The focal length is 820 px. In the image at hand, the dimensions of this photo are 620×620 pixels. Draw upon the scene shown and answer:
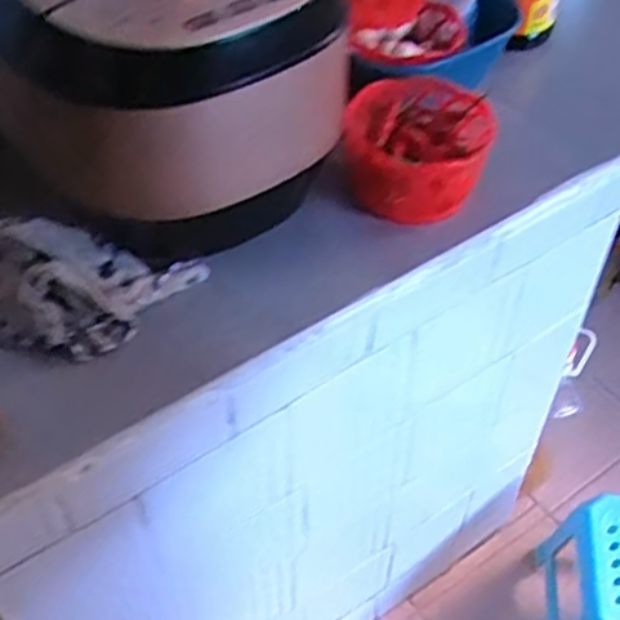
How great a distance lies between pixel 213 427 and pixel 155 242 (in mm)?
155

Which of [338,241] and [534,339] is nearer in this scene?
[338,241]

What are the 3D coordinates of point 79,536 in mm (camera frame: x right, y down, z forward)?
(-183, 180, 636)

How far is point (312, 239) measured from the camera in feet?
2.43

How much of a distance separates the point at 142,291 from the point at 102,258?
4.6 cm

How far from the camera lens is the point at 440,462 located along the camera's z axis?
3.435 feet

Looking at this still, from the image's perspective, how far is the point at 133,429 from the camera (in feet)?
1.97

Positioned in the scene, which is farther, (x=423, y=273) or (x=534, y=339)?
(x=534, y=339)

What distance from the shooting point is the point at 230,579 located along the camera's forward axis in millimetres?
893

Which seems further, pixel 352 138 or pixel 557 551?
pixel 557 551

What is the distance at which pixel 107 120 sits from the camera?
57.7cm

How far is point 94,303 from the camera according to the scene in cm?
62.4

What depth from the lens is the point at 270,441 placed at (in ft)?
2.43

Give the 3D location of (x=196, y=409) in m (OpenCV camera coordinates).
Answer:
(-0.089, 0.078, 0.637)

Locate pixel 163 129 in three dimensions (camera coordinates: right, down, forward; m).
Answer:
(-0.105, -0.128, 0.591)

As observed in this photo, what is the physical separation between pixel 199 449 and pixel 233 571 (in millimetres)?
283

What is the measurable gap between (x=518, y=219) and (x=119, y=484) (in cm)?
44.2

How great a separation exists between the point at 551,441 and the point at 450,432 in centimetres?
63.4

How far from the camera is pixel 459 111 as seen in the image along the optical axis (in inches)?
28.86

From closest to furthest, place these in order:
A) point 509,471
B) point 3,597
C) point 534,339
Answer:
point 3,597
point 534,339
point 509,471

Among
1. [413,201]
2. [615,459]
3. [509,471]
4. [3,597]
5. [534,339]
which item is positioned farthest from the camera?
[615,459]

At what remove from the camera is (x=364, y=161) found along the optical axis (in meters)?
0.70

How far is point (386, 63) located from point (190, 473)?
40.8cm
